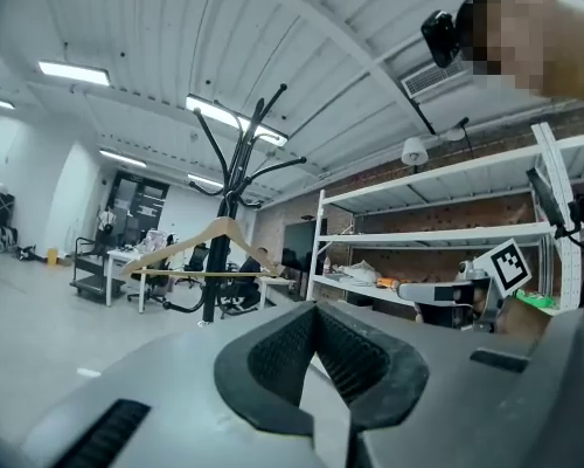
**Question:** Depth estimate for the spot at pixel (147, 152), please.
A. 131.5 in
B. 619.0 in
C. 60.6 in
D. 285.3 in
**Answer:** A

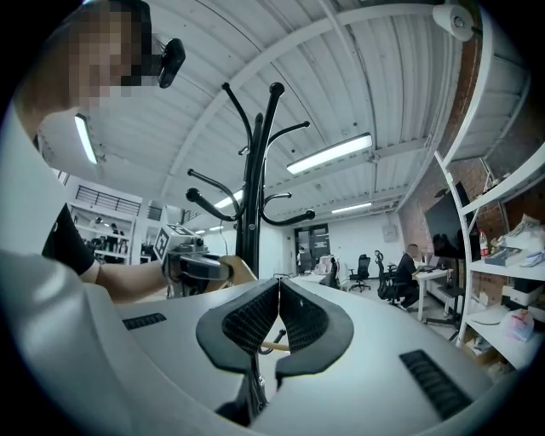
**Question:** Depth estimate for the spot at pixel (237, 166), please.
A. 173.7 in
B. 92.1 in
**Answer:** B

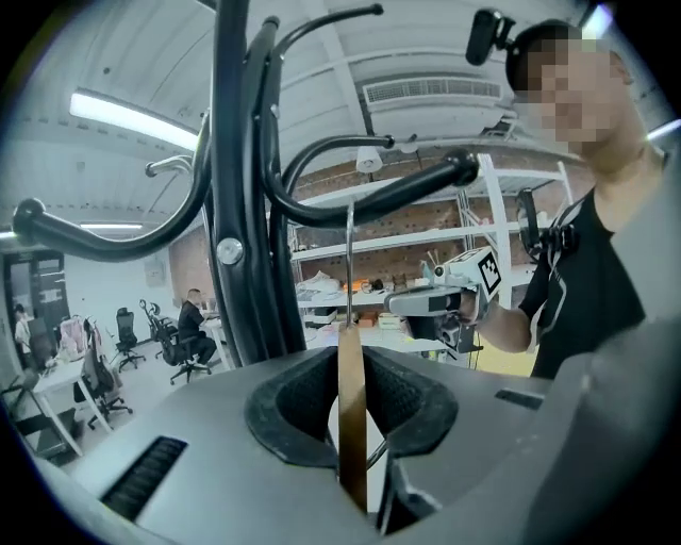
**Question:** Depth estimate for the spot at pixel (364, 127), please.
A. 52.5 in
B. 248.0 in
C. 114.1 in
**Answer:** A

